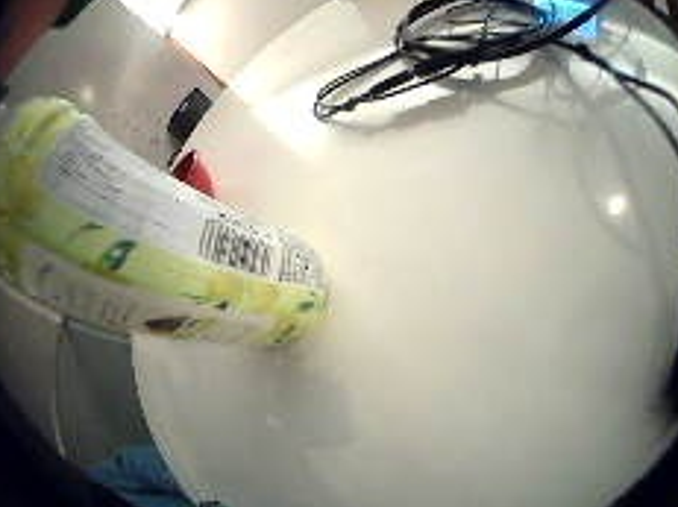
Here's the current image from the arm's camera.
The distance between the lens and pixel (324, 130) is 183 mm.
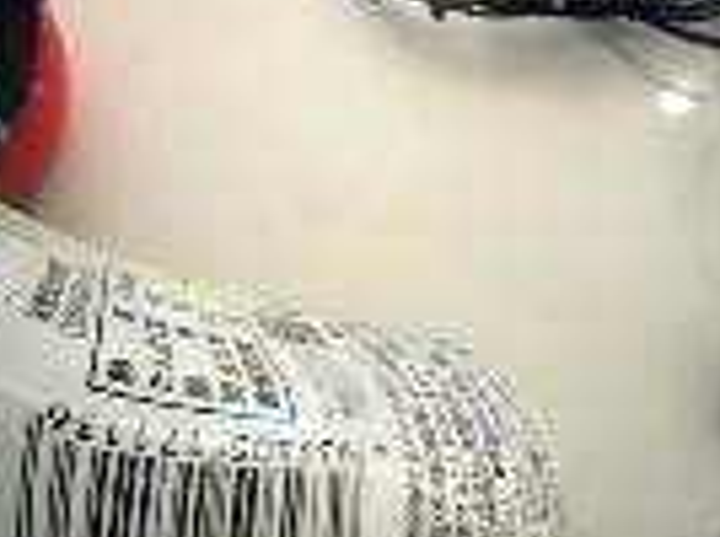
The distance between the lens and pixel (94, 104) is 186 mm.
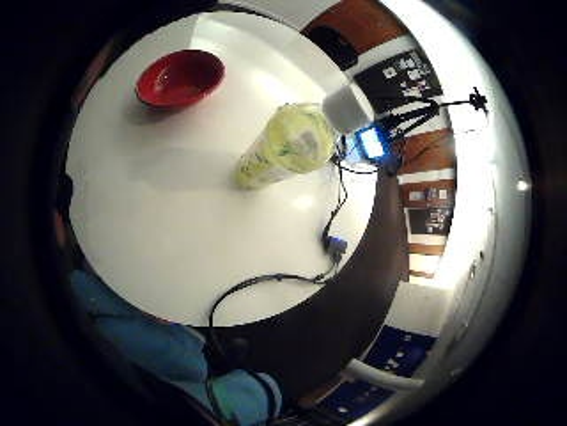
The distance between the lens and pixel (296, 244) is 291 mm.
